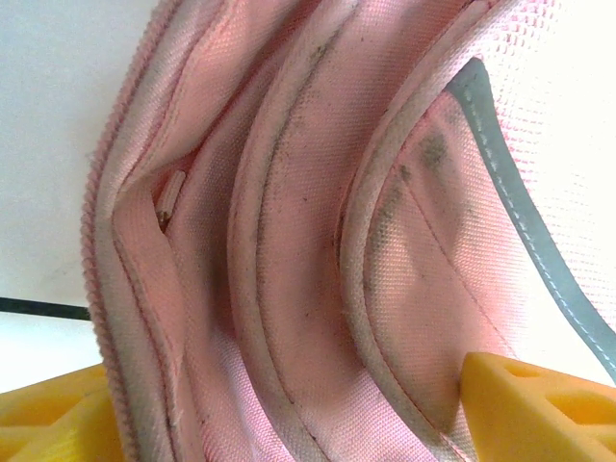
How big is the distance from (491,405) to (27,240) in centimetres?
12.6

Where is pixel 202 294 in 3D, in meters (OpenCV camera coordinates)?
(-0.021, 0.012, 0.078)

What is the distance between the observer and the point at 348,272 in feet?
0.282

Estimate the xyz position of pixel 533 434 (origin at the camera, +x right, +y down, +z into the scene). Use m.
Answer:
(0.041, 0.036, 0.067)

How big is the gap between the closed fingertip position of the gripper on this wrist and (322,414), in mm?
12

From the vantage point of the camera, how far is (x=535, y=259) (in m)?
0.105

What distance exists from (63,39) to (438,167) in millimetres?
106

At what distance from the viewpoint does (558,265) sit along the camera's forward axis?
0.106m

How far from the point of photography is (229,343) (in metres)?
0.082

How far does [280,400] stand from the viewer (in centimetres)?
7.9

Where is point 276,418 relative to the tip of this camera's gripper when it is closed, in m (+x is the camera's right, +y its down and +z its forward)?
(-0.008, 0.005, -0.014)

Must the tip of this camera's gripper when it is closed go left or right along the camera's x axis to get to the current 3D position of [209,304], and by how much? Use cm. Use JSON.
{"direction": "left", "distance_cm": 2.1}

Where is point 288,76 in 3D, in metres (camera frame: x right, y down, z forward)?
(-0.004, -0.031, 0.075)

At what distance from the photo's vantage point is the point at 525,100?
0.093m

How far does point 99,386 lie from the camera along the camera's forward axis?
0.237 feet

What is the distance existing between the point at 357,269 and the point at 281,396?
0.031 metres

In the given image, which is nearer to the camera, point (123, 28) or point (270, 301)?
point (270, 301)

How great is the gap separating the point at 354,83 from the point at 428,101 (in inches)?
0.68

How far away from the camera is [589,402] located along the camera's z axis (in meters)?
0.072

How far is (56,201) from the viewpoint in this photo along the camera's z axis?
107 millimetres

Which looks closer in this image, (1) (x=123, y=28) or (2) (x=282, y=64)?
(2) (x=282, y=64)

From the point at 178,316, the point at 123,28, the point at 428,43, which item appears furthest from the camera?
the point at 123,28

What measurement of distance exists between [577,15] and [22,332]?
0.166 m

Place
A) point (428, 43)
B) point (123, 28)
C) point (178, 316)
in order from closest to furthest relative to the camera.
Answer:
point (178, 316), point (428, 43), point (123, 28)
